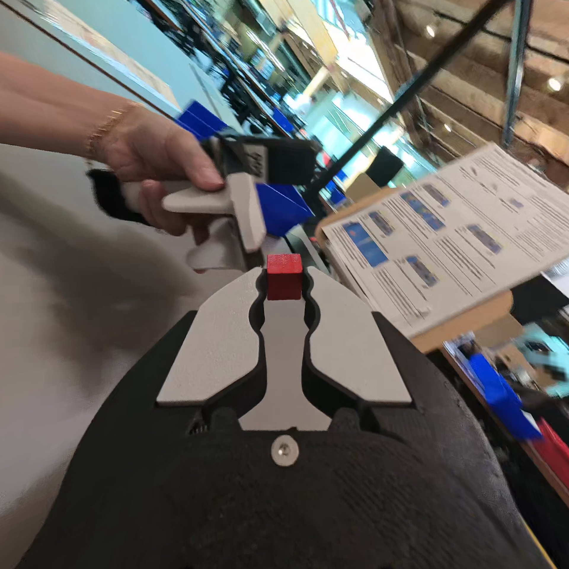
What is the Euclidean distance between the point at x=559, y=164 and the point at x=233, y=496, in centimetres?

622.5 centimeters

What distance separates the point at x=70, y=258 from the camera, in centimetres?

22.1 centimeters

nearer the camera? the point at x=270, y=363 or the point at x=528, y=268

The point at x=270, y=363

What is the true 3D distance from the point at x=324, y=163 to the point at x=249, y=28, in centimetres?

320.5 centimeters

